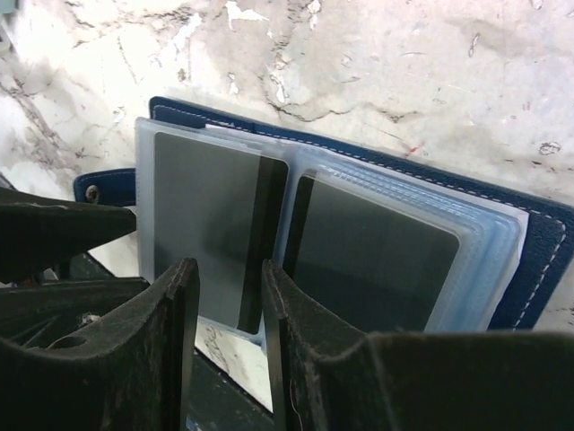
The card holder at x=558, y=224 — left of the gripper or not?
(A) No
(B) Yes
A

